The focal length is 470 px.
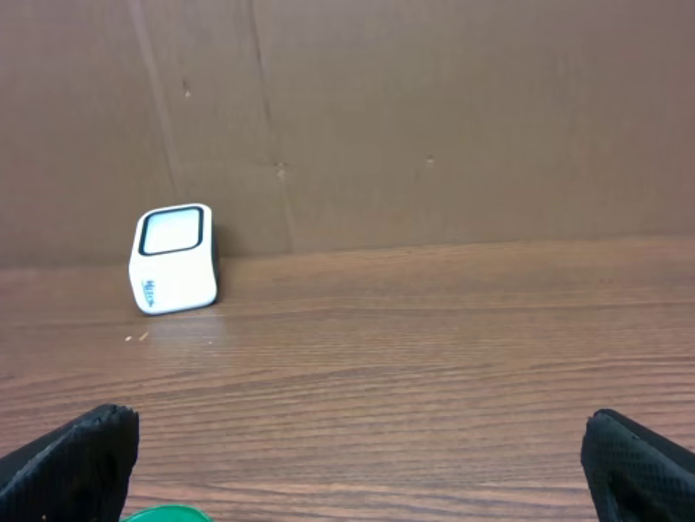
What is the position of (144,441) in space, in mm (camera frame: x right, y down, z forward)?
(-154, 137, 359)

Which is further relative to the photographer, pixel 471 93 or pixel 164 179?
pixel 164 179

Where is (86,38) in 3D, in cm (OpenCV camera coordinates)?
(-31.4, -26.7, 56.8)

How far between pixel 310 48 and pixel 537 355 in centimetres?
41.2

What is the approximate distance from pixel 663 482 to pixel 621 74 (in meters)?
0.57

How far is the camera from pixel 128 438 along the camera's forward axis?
9.4cm

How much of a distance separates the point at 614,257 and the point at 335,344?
1.150 feet

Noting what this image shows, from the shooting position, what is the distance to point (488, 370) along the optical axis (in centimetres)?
38.7

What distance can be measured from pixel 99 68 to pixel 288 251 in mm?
326

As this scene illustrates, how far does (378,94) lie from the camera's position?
555mm

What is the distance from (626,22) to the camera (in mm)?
490

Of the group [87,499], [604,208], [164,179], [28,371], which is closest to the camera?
[87,499]

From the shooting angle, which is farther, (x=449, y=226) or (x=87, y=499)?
(x=449, y=226)

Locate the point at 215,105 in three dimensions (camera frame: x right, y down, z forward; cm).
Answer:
(-16.3, -19.3, 58.4)

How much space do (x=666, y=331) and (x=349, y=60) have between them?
42.9cm

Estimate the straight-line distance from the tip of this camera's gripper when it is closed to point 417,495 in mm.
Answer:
229

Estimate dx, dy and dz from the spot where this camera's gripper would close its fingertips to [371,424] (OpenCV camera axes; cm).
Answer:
(1.6, 8.6, 25.3)

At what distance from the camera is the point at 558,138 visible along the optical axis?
550mm

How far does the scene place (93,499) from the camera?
84mm

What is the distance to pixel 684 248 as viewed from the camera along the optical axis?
54.2 cm

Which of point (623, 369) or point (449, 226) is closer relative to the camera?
point (623, 369)

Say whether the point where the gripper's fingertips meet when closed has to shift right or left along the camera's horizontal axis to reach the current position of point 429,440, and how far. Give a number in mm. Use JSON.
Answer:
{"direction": "right", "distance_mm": 55}

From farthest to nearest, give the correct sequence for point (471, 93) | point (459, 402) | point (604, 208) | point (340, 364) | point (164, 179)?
point (164, 179) → point (604, 208) → point (471, 93) → point (340, 364) → point (459, 402)

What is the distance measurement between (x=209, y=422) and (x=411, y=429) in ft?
0.52

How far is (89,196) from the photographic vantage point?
0.66 m

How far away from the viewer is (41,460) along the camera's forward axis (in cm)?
7.1

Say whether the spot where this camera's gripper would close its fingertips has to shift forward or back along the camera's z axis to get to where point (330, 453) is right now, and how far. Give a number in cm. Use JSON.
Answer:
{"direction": "forward", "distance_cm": 23.4}
